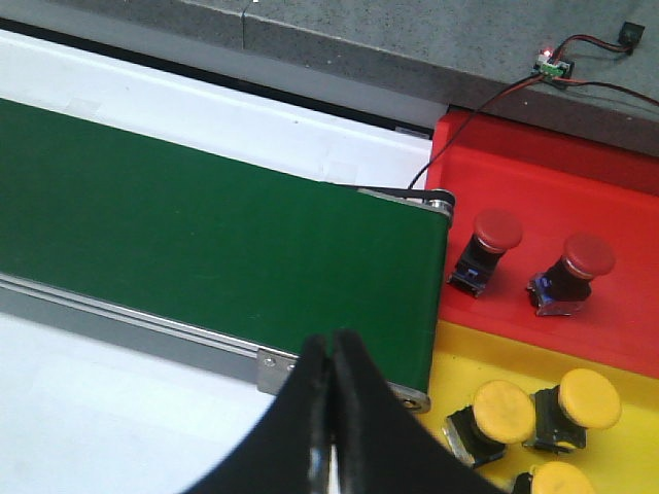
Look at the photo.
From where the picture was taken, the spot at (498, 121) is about 51.8 cm away.
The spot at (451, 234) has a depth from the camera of 47.7 cm.
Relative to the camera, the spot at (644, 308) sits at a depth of 45.2 cm.
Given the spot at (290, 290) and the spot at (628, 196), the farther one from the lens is the spot at (628, 196).
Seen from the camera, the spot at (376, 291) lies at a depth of 35.4 cm.
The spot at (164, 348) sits 38.7 cm from the camera.
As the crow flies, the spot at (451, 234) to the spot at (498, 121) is 13.4 cm.
